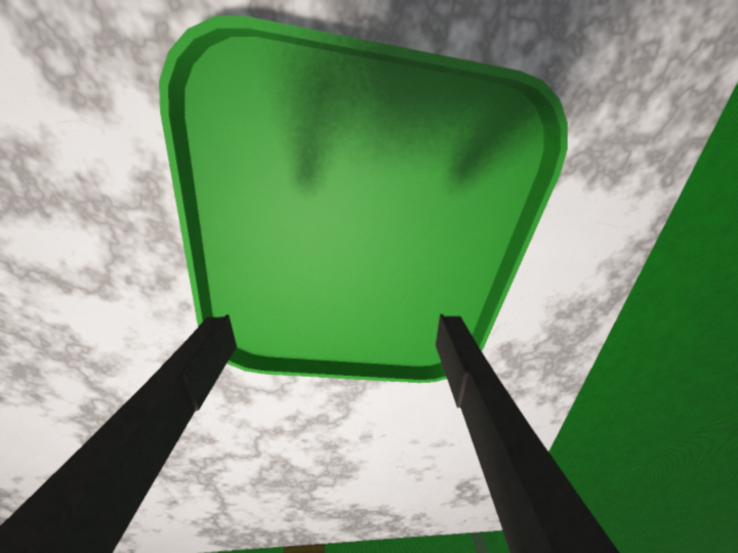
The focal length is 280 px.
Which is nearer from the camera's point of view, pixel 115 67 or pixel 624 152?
pixel 115 67

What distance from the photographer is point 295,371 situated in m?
0.259

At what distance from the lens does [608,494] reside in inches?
73.51

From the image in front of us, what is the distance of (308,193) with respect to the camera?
199mm

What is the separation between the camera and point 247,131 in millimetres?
179

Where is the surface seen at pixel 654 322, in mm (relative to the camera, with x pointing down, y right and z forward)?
(187, 1168, 1161)

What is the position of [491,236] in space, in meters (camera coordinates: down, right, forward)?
(-0.032, 0.096, 0.223)

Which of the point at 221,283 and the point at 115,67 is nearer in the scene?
the point at 115,67

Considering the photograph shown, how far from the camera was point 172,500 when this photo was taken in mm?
387

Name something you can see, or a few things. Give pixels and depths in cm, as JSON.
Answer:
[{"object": "tray", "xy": [351, 193], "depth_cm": 20.1}]

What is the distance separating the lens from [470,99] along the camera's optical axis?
17.8 centimetres

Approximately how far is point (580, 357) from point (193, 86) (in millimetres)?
403

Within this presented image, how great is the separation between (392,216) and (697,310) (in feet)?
5.306

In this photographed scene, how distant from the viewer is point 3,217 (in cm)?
19.9

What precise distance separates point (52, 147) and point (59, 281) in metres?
0.105

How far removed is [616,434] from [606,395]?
0.379 metres

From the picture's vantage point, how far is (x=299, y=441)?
1.118ft

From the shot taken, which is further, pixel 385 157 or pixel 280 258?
pixel 280 258
